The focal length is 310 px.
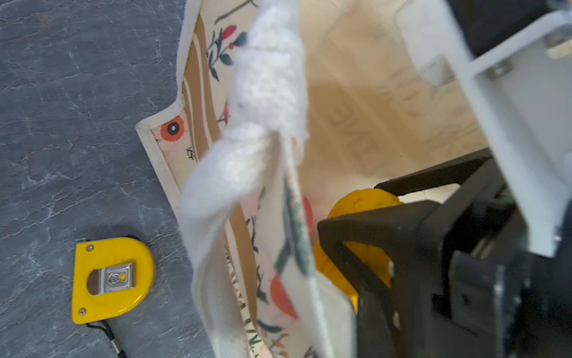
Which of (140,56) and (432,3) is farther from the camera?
(140,56)

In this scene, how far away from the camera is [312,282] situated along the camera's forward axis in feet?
0.223

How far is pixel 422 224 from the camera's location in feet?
0.340

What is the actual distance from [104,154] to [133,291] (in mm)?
127

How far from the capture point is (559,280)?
0.080 metres

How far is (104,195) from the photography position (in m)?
0.328

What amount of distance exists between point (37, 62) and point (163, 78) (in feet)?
0.358

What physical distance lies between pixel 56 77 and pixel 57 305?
19.8 cm

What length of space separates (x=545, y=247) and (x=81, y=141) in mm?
372

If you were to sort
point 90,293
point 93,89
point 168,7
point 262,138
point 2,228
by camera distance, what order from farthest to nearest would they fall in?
point 168,7
point 93,89
point 2,228
point 90,293
point 262,138

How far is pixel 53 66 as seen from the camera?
1.145 feet

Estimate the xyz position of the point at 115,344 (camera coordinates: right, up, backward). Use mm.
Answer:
(-131, -121, -298)

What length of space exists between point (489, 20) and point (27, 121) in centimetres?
38.9

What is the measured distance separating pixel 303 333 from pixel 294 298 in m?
0.011

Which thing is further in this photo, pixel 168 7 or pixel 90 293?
pixel 168 7

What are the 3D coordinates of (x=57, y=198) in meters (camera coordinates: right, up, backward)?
(-0.195, -0.013, -0.322)

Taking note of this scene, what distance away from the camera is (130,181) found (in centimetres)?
33.4

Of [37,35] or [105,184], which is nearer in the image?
[105,184]

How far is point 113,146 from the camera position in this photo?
33.9 cm

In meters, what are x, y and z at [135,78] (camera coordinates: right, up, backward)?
(-0.156, 0.102, -0.359)

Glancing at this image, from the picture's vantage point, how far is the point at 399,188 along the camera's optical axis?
0.564ft

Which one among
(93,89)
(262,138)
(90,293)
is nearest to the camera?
(262,138)

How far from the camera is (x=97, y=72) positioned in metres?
0.355
